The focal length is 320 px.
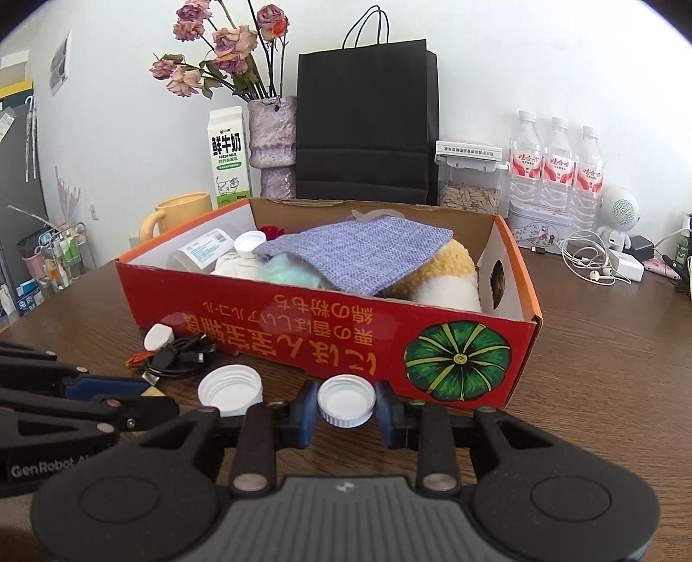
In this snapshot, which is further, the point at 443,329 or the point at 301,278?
the point at 301,278

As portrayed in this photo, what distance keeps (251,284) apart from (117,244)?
148.3 centimetres

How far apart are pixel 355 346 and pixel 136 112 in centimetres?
122.4

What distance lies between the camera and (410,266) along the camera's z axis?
0.638 feet

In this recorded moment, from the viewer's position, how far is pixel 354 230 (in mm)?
242

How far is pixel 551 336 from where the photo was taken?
24.4 cm

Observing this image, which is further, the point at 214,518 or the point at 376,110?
the point at 376,110

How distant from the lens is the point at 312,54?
44.9cm

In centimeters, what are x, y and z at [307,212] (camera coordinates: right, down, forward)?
(-5.0, -12.7, 39.3)

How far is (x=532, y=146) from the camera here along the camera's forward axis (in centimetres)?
43.2

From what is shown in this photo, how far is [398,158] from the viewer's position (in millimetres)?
482

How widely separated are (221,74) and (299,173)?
30.7 centimetres

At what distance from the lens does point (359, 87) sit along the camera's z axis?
1.472 ft

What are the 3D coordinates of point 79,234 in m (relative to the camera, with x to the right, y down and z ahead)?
(-1.444, -0.420, 1.253)

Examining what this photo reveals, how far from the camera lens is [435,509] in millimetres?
47

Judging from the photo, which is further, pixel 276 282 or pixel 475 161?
pixel 475 161

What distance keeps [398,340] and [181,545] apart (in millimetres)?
147

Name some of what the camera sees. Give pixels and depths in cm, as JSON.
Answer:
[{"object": "cap", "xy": [346, 400], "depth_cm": 13.7}]
